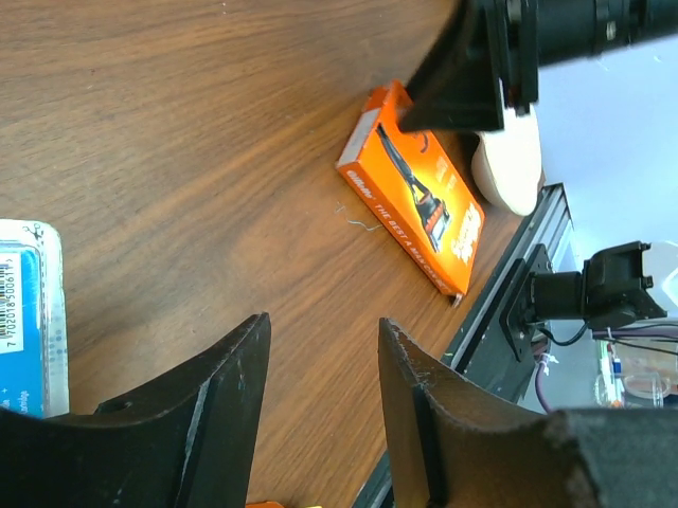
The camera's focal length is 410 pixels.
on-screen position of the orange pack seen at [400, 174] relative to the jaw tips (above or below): above
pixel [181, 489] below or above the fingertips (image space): below
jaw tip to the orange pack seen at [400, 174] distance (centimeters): 20.9
